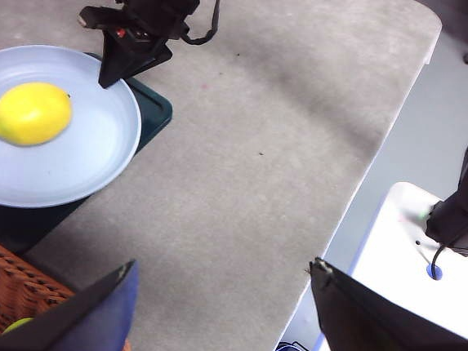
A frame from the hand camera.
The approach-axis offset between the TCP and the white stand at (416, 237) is 29 centimeters.
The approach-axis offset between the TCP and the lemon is 28 centimeters.
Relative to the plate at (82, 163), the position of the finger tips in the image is lower.
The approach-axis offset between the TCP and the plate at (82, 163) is 30 centimeters.
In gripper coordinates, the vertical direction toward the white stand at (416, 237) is down.
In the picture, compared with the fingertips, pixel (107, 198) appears higher.
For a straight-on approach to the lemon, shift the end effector 20 centimeters to the left and 2 centimeters up.
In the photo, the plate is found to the left of the gripper.
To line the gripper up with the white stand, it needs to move 23 centimeters to the right.
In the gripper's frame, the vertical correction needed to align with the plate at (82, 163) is 4 centimeters down.
